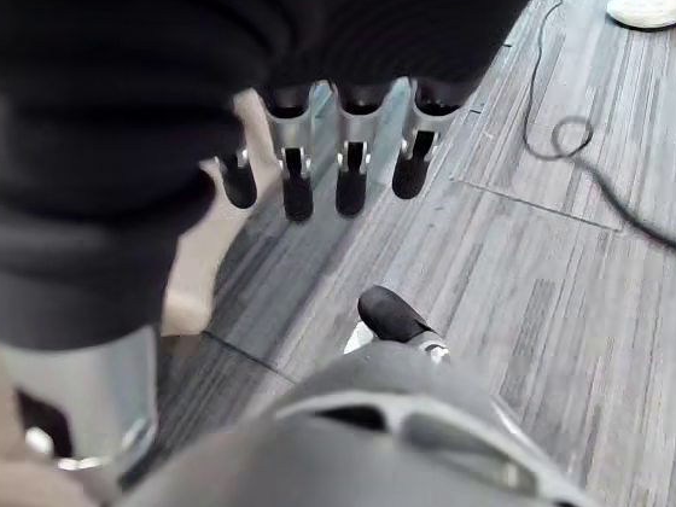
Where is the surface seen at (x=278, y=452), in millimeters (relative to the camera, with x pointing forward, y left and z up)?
(113, 18, -62)

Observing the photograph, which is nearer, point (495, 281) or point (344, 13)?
point (344, 13)

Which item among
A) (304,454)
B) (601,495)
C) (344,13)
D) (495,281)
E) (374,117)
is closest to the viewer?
(344,13)

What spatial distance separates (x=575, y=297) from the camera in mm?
542

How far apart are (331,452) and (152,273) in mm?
79

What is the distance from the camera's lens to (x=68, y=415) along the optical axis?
0.074 meters

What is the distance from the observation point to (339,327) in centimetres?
55.5

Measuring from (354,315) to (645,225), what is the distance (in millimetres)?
484

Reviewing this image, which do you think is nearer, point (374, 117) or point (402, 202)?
point (374, 117)

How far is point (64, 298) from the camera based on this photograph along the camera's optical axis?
0.063m

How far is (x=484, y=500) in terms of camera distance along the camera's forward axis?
110mm

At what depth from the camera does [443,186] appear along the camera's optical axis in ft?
2.179

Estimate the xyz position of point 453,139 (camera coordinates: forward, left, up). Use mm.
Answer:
(716, -214, 210)

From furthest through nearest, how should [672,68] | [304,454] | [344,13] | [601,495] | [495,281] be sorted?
[672,68] → [495,281] → [601,495] → [304,454] → [344,13]

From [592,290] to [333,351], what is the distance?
1.274 feet

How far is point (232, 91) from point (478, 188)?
2.138 feet

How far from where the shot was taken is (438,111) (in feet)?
0.418

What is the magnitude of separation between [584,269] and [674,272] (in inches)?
5.01

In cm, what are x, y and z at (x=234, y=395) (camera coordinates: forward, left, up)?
(51.6, 14.3, -19.8)

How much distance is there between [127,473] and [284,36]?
11.3 cm

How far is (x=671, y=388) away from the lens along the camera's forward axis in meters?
0.467

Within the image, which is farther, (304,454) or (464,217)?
(464,217)

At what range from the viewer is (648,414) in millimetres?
453
